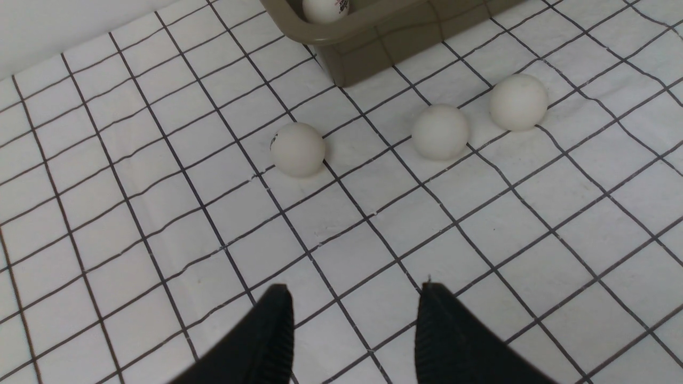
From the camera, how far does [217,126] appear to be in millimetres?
394

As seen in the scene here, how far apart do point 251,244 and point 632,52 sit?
33.2 cm

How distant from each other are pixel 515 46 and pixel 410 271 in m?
0.215

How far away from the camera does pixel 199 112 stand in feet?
1.323

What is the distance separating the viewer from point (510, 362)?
8.0 centimetres

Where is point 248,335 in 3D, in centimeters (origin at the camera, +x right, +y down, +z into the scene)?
(-1.7, 2.5, 8.9)

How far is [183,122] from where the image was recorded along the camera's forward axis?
15.75 inches

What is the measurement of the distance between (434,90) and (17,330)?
1.144 feet

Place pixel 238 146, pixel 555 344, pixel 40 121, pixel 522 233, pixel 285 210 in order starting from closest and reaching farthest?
pixel 555 344, pixel 522 233, pixel 285 210, pixel 238 146, pixel 40 121

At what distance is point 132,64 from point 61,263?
19.0 cm

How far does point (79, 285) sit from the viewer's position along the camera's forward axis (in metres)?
0.341

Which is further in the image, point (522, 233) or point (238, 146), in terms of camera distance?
point (238, 146)

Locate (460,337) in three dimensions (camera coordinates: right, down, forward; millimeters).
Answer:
(21, 25, 88)

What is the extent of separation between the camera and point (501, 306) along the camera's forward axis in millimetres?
302

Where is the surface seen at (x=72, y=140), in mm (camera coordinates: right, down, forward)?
(-226, -49, 404)

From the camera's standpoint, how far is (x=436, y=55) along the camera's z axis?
0.403 metres

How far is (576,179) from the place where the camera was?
33.7 cm

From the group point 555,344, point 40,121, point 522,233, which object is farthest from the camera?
point 40,121

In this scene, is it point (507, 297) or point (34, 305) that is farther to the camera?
point (34, 305)

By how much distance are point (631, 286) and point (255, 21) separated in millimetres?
370

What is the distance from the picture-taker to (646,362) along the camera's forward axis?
11.00 inches

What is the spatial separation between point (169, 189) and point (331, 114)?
0.138m
